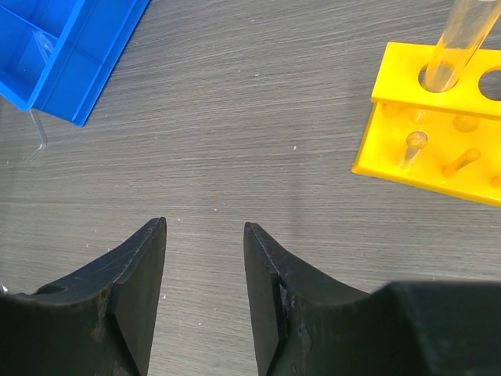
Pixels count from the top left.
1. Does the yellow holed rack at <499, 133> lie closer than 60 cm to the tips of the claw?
yes
